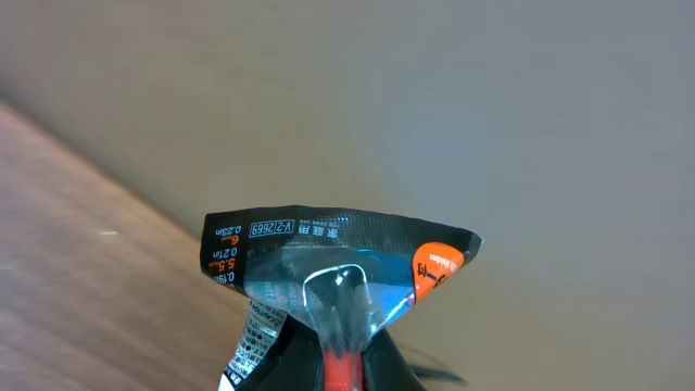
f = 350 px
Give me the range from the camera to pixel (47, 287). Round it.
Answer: 19 cm
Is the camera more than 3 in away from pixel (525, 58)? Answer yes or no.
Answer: Yes
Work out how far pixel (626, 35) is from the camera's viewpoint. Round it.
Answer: 14 cm
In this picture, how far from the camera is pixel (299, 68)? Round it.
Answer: 18 cm
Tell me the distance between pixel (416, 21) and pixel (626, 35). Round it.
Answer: 8 cm
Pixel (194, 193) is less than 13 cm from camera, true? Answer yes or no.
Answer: No
